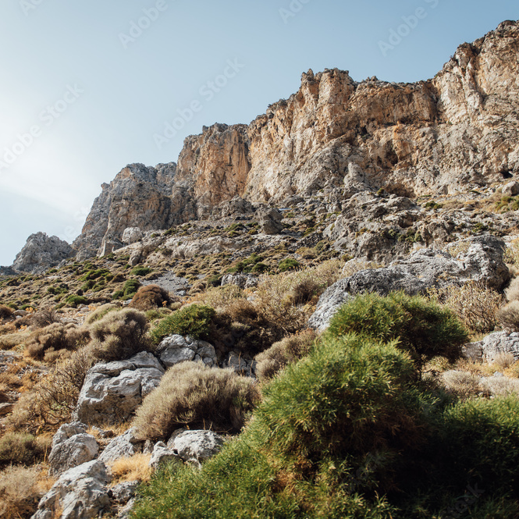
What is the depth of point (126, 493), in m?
3.965
